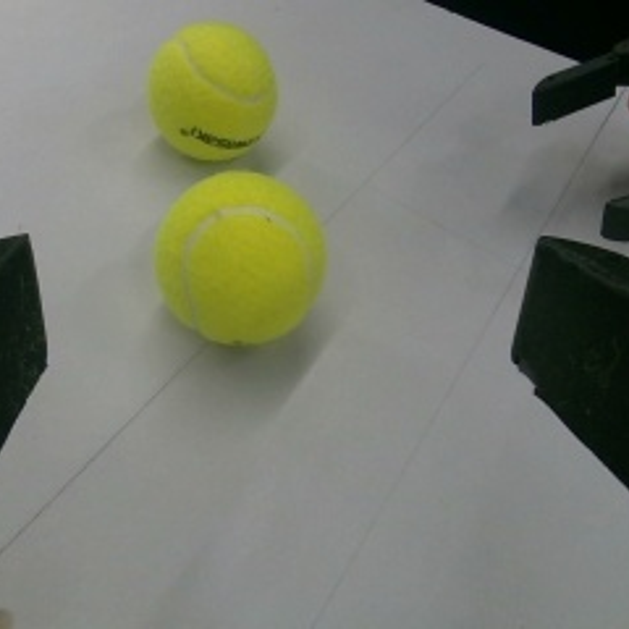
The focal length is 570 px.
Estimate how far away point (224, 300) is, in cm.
19.6
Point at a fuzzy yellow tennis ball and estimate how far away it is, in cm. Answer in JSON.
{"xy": [242, 237], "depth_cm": 19.2}
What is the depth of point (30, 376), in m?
0.09
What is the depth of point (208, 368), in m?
0.23
